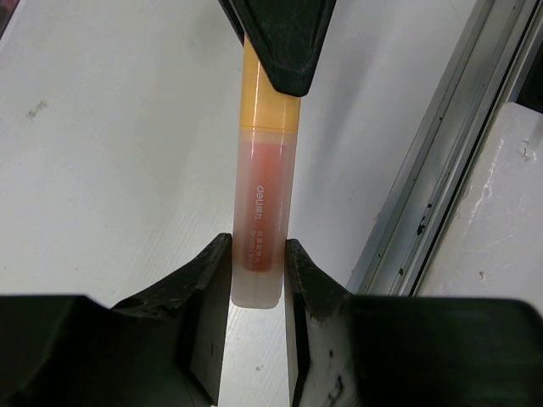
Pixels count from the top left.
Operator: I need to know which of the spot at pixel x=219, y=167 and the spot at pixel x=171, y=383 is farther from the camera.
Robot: the spot at pixel x=219, y=167
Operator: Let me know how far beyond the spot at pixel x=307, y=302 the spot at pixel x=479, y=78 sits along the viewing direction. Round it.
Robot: 28cm
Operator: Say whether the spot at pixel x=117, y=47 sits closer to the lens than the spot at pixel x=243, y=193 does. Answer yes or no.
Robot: no
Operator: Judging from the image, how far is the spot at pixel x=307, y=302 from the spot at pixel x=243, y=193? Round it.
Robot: 7cm
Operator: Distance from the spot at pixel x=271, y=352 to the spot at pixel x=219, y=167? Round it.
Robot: 20cm
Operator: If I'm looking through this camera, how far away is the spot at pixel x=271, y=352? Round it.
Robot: 34cm
